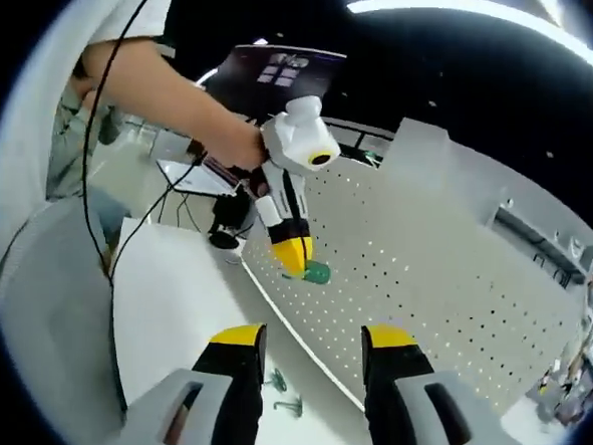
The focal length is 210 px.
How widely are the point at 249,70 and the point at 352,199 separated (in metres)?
0.742

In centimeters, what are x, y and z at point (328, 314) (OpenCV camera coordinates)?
(5.8, 17.2, 36.7)

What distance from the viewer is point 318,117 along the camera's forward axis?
0.682ft

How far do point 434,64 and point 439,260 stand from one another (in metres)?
2.464

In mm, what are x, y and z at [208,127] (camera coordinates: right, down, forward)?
(-113, -120, 233)

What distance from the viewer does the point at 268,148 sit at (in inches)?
8.56

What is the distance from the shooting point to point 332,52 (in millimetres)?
582

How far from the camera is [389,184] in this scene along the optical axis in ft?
1.087

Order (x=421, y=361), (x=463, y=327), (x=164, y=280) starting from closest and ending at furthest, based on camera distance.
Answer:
1. (x=421, y=361)
2. (x=463, y=327)
3. (x=164, y=280)

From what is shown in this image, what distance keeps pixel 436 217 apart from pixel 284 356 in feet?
1.175

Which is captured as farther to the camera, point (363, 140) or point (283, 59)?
point (363, 140)

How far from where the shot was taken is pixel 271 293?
0.487m

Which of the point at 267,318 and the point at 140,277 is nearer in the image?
the point at 140,277

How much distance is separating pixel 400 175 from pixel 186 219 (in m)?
2.732

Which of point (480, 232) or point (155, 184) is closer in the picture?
point (480, 232)

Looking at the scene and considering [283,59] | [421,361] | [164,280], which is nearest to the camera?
[421,361]

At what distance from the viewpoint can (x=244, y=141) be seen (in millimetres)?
236

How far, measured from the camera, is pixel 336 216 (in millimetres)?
397

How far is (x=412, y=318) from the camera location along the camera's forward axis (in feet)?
0.857

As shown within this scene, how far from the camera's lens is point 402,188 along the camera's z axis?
0.314m

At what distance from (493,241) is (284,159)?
0.976ft

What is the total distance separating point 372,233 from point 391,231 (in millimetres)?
34

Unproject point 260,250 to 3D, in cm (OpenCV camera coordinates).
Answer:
(-9.4, 7.3, 54.4)
